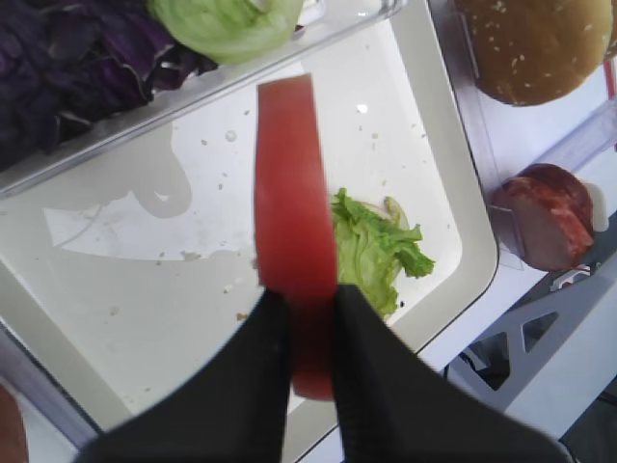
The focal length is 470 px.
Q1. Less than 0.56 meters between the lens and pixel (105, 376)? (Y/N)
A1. Y

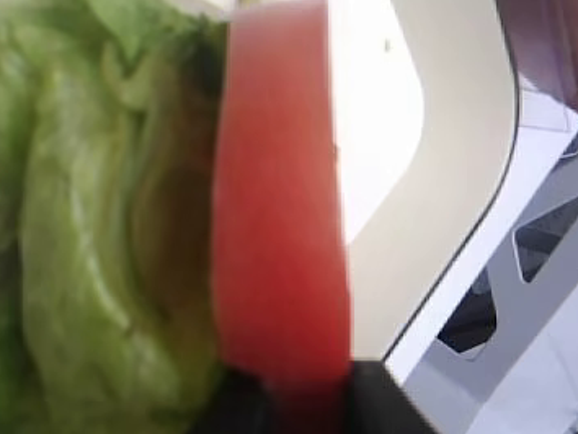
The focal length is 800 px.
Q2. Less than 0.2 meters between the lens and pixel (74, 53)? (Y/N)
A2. Y

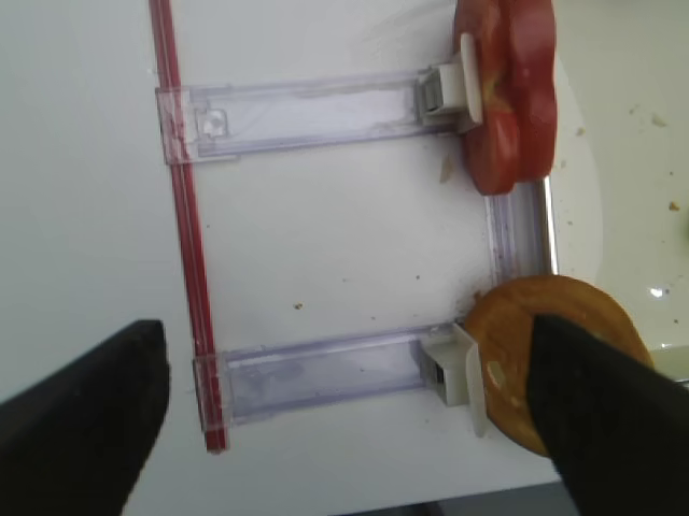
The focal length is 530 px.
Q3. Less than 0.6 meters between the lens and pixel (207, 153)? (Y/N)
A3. Y

